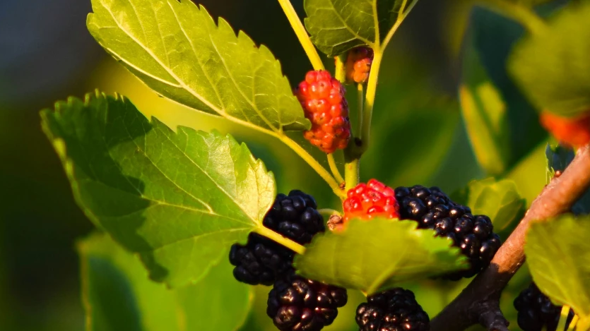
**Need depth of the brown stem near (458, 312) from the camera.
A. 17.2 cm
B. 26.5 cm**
B. 26.5 cm

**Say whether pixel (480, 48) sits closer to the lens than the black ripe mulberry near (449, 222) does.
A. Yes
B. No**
B. No

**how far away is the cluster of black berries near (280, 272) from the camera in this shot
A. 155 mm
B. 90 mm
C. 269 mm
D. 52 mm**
C. 269 mm

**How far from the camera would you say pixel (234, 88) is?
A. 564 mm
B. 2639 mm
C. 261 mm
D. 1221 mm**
C. 261 mm

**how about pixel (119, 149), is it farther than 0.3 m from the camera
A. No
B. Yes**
A. No

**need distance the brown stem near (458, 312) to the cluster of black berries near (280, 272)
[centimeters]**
2.8 cm

